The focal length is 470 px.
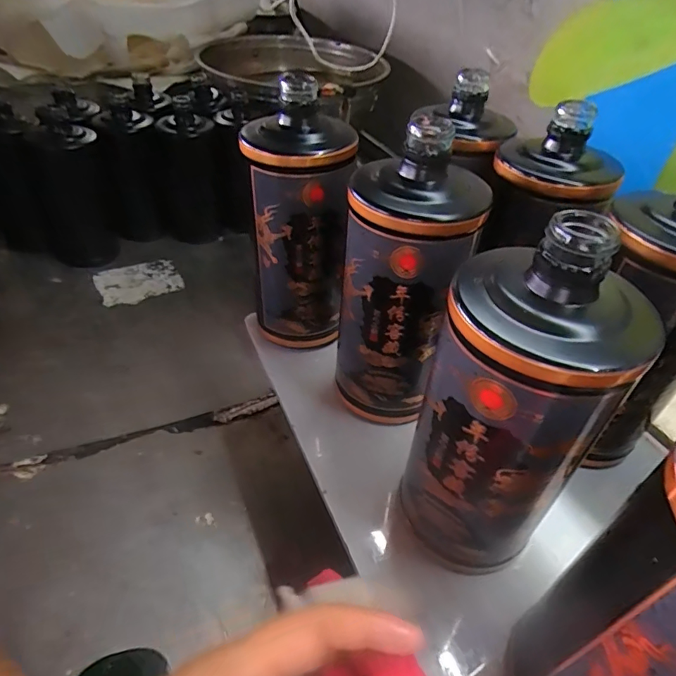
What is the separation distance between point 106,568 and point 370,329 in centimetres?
28.3

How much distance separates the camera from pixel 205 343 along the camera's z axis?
1.820ft

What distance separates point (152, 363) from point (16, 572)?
23.4 cm

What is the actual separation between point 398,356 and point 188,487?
24.3cm

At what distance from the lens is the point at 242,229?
74.5 cm

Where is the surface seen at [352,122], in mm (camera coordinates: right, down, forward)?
(24, -357, 769)

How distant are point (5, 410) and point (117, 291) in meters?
0.212

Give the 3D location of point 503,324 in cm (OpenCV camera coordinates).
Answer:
(6.1, -0.5, 17.0)

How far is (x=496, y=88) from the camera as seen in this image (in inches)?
26.80

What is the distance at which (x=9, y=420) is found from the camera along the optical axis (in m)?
0.457

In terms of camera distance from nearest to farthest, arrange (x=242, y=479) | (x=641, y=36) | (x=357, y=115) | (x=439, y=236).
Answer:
1. (x=439, y=236)
2. (x=641, y=36)
3. (x=242, y=479)
4. (x=357, y=115)

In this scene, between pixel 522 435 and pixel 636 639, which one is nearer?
pixel 636 639

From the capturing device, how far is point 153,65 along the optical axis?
0.840 m

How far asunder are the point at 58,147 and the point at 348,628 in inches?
24.78

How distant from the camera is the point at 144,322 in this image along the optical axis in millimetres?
588

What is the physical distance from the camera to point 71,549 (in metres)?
0.369

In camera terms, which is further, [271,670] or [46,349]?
[46,349]

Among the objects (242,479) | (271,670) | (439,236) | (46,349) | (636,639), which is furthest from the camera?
(46,349)

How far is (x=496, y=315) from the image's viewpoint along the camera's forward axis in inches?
6.82

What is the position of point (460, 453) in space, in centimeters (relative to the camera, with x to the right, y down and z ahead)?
(5.6, 5.2, 21.0)

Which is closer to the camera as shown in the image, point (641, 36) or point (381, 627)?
point (381, 627)

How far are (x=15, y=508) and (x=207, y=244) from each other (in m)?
0.438

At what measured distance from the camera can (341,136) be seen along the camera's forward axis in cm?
30.8
